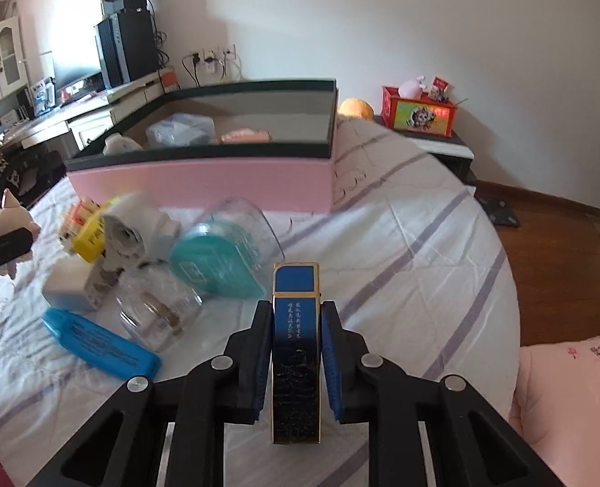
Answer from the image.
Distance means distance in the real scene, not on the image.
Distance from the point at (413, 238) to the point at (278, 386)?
That's roughly 14.4 centimeters.
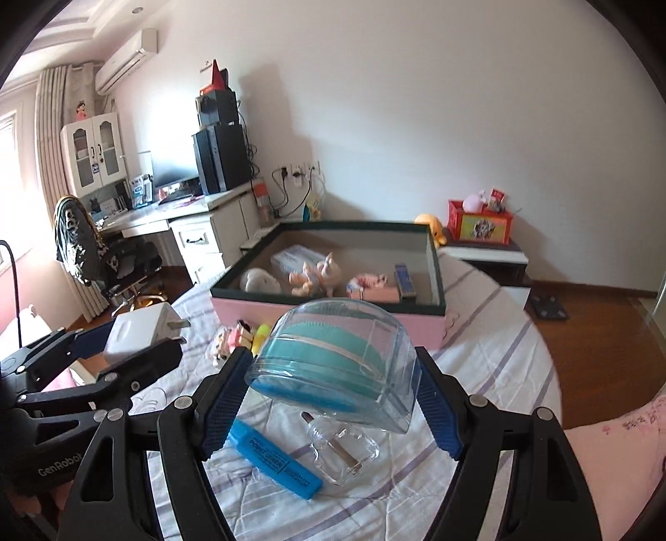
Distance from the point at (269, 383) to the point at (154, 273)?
That's roughly 193.8 centimeters.
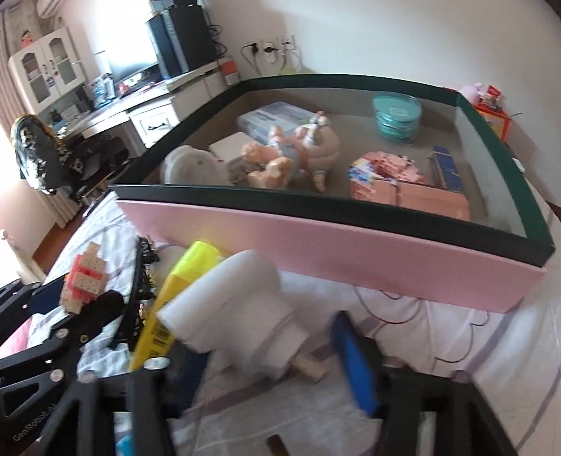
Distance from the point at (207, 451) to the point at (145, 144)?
That's roughly 129.3 centimeters.
